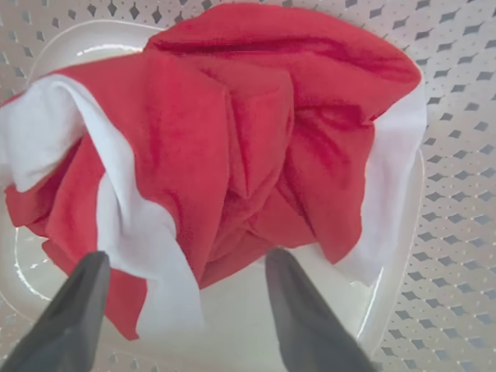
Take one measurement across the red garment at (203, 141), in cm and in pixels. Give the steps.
Physical size: about 14.1 cm
Opposite edges: (173, 26), (237, 271)
Size in pixels = sqrt((237 - 173)^2 + (271 - 26)^2) = 253 px
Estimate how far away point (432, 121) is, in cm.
23.3
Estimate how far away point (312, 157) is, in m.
0.23
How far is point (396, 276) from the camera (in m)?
0.27
